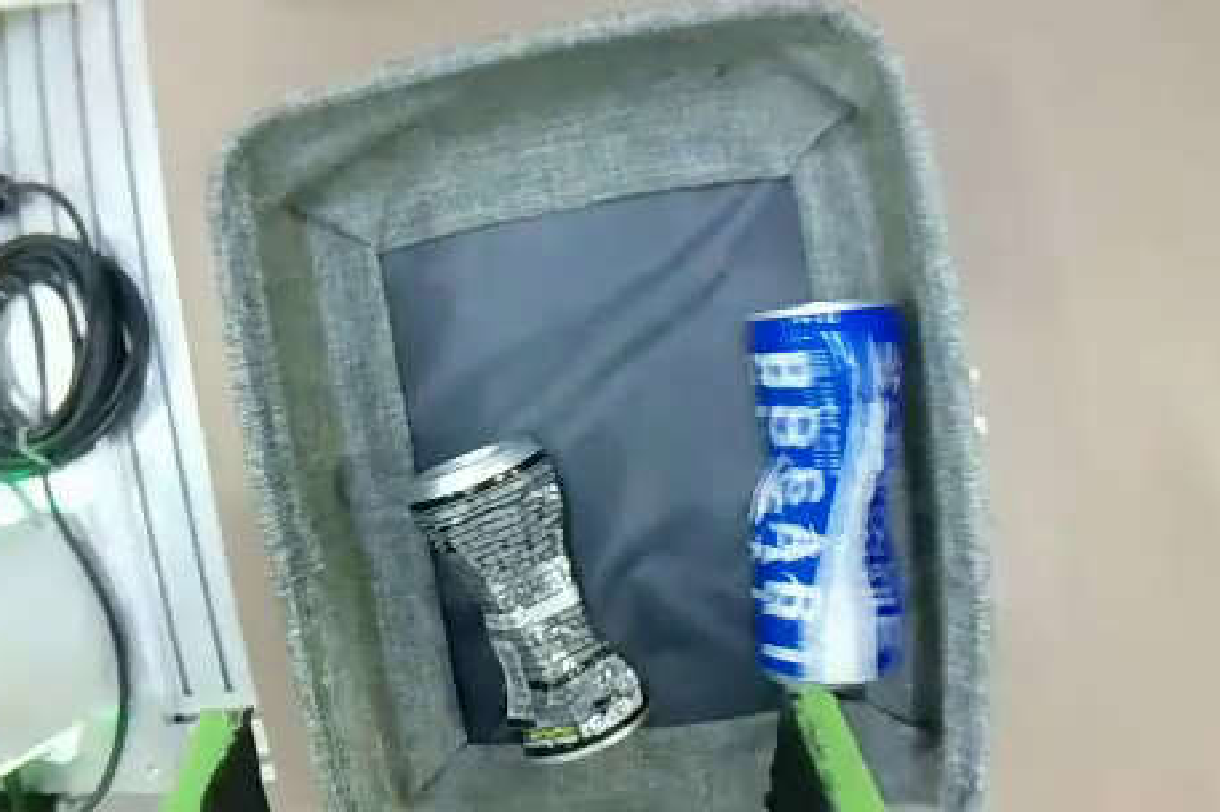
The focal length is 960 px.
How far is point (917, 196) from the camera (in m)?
0.257
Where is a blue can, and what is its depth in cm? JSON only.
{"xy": [823, 487], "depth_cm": 29.7}
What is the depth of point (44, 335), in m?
0.537
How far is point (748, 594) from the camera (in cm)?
35.2
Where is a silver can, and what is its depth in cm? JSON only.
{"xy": [532, 602], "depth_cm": 32.9}
